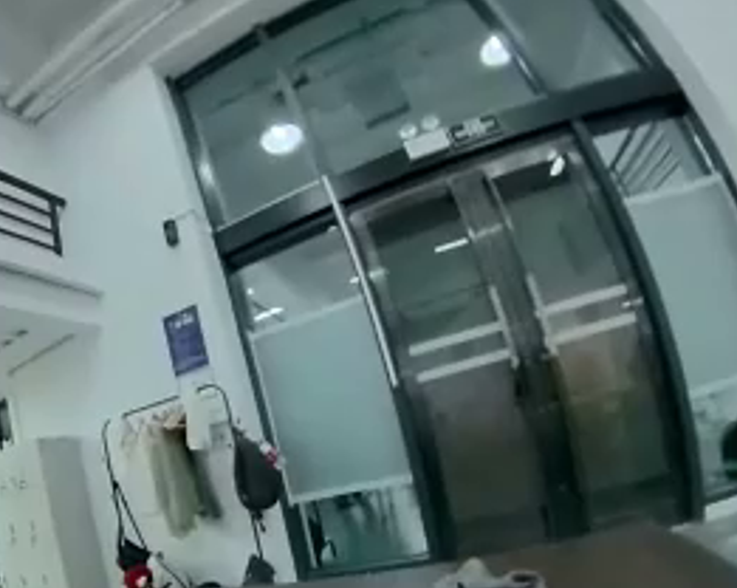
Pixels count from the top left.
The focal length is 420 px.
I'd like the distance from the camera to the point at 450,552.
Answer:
Approx. 7.9 feet.
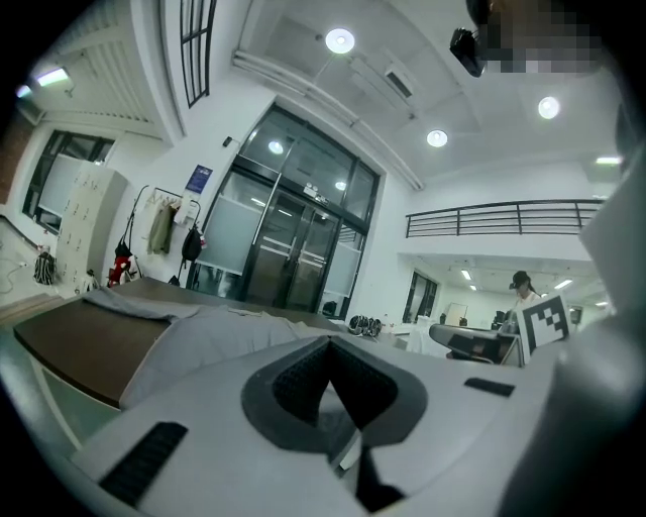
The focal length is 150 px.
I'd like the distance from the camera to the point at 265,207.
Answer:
Approx. 8.6 feet.
